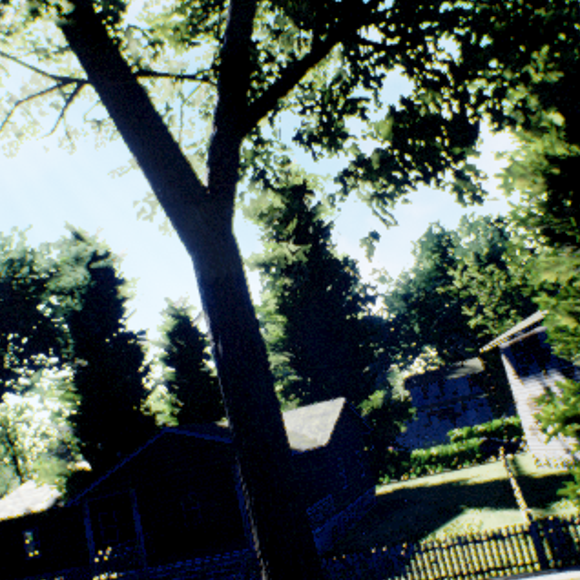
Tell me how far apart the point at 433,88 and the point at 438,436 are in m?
76.0

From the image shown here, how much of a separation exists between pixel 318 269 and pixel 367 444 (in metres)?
12.9

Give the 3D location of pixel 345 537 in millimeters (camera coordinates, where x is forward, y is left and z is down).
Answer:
(27166, -2694, 11863)

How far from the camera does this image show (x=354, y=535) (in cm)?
2708

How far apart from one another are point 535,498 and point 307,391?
58.2 feet

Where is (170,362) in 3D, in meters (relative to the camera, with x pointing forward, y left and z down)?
(43.99, 8.89, 5.56)

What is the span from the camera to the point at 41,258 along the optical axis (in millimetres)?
30937

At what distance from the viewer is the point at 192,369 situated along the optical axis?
44.6m

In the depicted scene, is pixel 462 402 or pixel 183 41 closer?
pixel 183 41

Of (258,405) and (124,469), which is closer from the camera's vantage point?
(258,405)

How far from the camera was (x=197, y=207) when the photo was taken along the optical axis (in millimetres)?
4646

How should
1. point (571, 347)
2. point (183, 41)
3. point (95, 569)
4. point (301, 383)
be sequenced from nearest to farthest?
point (183, 41)
point (571, 347)
point (95, 569)
point (301, 383)

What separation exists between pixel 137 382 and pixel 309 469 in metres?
12.4

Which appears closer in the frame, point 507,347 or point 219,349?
point 219,349

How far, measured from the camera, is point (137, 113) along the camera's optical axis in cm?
484

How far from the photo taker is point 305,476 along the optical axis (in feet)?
93.0

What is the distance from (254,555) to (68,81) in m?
21.3

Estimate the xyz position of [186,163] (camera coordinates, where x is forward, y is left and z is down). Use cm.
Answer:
(482, 82, -101)

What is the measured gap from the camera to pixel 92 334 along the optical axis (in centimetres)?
3394

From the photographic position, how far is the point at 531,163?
16485mm

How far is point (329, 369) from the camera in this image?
136 ft

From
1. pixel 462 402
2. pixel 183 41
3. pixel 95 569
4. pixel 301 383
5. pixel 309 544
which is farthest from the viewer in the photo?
pixel 462 402

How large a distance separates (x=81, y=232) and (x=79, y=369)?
355 inches
